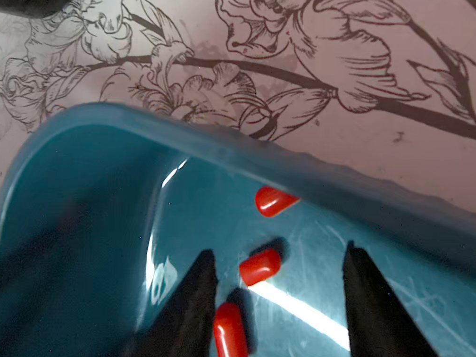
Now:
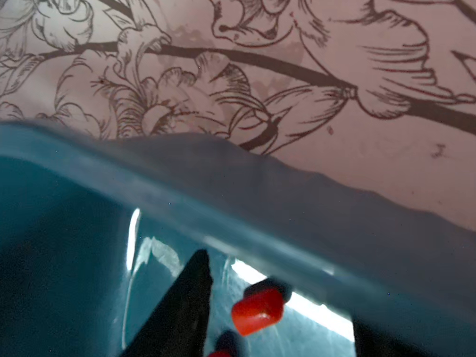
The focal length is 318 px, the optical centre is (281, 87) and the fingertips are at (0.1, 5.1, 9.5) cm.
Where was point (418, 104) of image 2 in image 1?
[383, 101]
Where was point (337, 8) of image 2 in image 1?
[322, 28]
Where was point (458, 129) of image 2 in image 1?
[413, 120]
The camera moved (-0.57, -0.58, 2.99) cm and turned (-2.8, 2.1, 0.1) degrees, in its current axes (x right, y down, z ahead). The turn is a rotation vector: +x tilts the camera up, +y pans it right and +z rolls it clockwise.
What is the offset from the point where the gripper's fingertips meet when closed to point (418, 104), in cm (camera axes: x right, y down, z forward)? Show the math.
In image 1: (383, 101)
Lens distortion: small
Corrected for the turn = (383, 101) rotated by (2.8, -2.1, -0.1) degrees = (370, 85)
Shift in x = 370 - 418 = -48 px
Pixels from centre = 370 - 281 = 89 px
Depth = (focal length * move right - pixels from centre * move ahead) / shift = (318 * (-0.57) - 89 * 2.99) / (-48) = (-181.26 - 266.11) / (-48) = -447.37 / (-48) = 9.3 cm
Right of the camera = (x - centre x) * depth / focal length = (418 - 281) * 9.3 / 318 = 4.0 cm
Down from the camera = (y - centre y) * depth / focal length = (104 - 87) * 9.3 / 318 = 0.5 cm
From the fingertips = (right, down, depth) - fingertips = (4.0, 0.5, 9.3) - (0.1, 5.1, 9.5) = (3.9, -4.6, -0.2) cm
Between the fingers? no
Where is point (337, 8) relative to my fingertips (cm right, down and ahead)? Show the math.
In image 1: (322, 28)
Lens distortion: small
Corrected for the turn = (322, 28) rotated by (2.8, -2.1, -0.1) degrees = (310, 12)
Shift in x = 310 - 337 = -27 px
Pixels from centre = 310 - 281 = 29 px
Depth = (focal length * move right - pixels from centre * move ahead) / shift = (318 * (-0.57) - 29 * 2.99) / (-27) = (-181.26 - 86.71) / (-27) = -267.97 / (-27) = 9.9 cm
Right of the camera ≈ 1.8 cm
Down from the camera ≈ -2.3 cm
From the fingertips = (right, down, depth) - fingertips = (1.8, -2.3, 9.9) - (0.1, 5.1, 9.5) = (1.7, -7.4, 0.4) cm
Between the fingers? no
